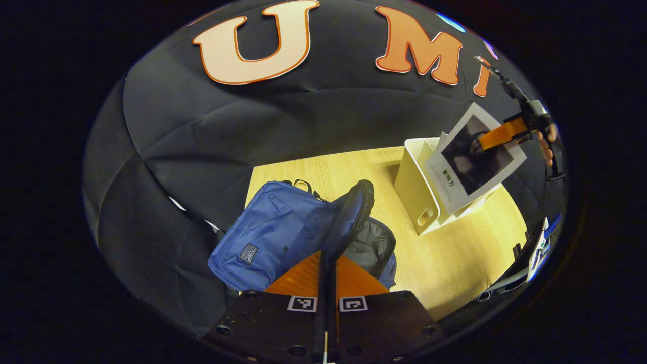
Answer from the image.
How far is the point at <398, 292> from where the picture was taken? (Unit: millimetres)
Around 63 millimetres.
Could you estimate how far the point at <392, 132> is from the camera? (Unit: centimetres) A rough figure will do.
It's about 58 centimetres away.
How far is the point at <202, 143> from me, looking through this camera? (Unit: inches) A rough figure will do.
Somewhere near 16 inches.
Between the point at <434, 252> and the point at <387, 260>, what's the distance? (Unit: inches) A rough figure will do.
Somewhere around 8 inches.
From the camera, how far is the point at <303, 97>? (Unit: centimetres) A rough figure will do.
I'd say 39 centimetres.
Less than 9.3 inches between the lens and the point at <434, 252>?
No
